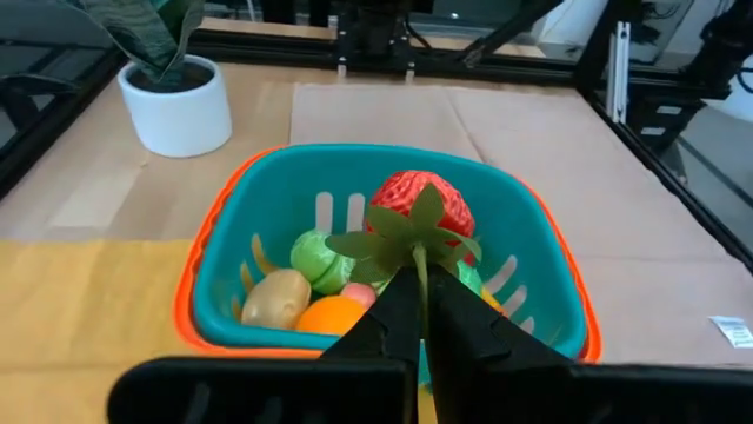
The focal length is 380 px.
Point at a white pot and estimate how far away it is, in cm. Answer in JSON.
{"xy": [181, 119], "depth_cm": 38.5}
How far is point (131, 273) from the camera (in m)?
0.305
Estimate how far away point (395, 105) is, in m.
0.543
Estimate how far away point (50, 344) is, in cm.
26.0
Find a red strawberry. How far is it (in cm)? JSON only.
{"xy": [398, 192], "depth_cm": 12.0}
